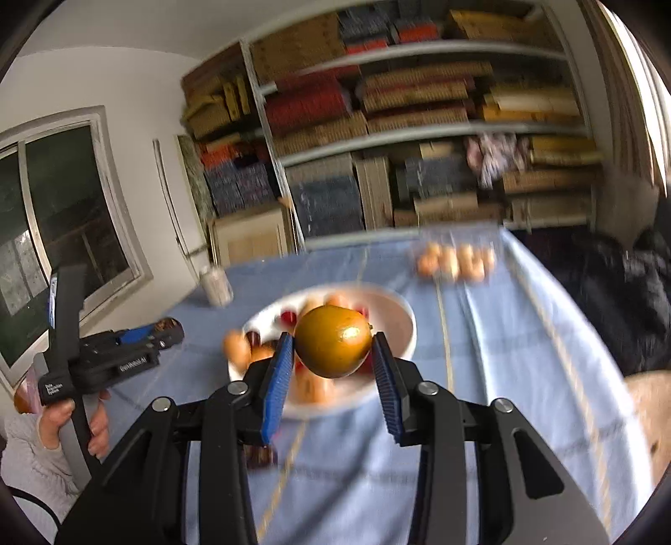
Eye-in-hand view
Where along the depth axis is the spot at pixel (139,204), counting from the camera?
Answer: 118.4 centimetres
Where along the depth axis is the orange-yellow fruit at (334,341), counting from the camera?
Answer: 11.4 centimetres
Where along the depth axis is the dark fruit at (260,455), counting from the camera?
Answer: 19.9 centimetres
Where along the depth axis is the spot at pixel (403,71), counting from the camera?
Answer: 100.4 centimetres
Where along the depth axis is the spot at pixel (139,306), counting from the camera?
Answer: 115.4 centimetres
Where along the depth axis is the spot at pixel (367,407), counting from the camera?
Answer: 25.5 centimetres
